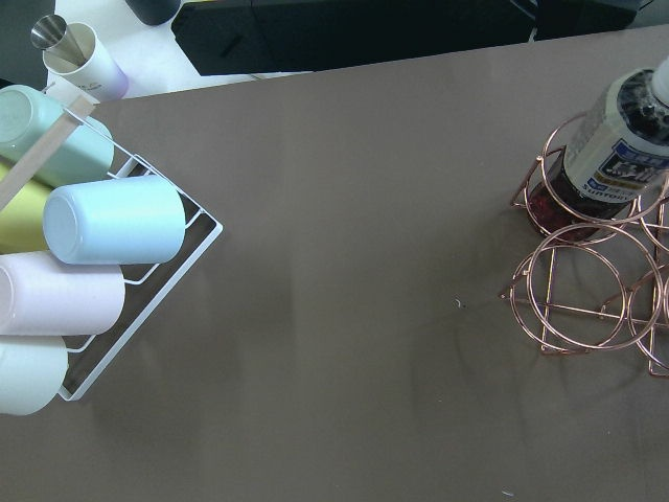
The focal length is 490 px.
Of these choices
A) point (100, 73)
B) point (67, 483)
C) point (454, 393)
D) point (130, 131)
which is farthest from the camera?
point (100, 73)

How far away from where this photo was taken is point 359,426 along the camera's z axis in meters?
0.44

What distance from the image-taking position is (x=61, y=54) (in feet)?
1.99

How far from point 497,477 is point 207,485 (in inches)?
10.24

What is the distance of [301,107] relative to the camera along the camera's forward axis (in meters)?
0.52

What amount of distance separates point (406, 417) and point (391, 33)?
39.5 centimetres

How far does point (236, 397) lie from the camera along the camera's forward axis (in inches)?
18.26

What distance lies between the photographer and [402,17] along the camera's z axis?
0.50m

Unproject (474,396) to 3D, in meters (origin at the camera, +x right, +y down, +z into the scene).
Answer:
(0.124, 0.127, 0.433)

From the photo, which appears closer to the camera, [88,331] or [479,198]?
[88,331]

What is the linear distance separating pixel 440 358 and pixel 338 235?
6.00 inches

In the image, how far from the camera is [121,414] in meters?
0.48

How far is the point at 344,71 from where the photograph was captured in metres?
0.52

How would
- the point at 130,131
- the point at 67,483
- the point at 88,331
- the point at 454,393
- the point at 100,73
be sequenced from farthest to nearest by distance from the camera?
the point at 100,73, the point at 130,131, the point at 67,483, the point at 454,393, the point at 88,331

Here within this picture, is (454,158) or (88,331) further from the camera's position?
(454,158)

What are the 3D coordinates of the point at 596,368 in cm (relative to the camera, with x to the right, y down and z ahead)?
(22.8, 10.0, 42.3)

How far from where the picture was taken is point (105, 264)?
1.257 feet

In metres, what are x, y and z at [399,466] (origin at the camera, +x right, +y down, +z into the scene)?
(0.057, 0.188, 0.429)

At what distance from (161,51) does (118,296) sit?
1.412 ft

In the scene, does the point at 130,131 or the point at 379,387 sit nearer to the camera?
the point at 379,387

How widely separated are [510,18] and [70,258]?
467 millimetres

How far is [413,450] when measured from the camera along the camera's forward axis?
1.412 ft

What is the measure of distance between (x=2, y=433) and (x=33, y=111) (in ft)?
1.09
